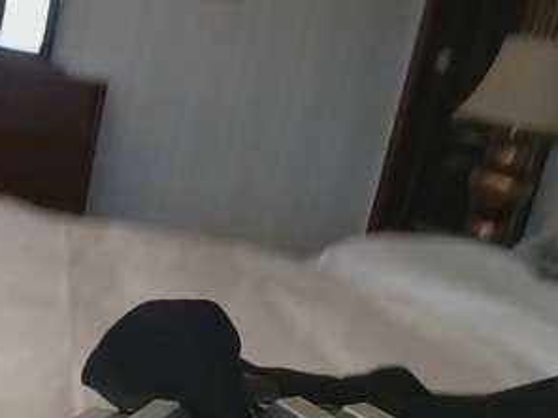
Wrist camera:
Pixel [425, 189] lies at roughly 383cm from the camera.
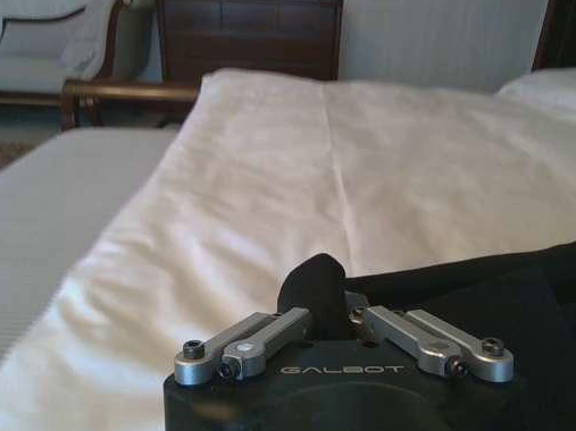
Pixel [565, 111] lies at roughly 120cm from the camera.
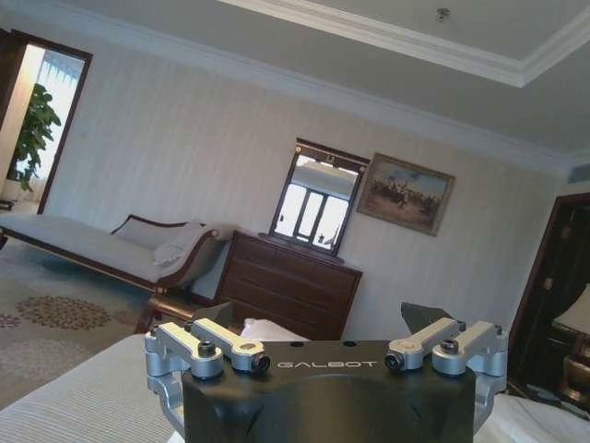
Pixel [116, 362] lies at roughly 129cm from the camera.
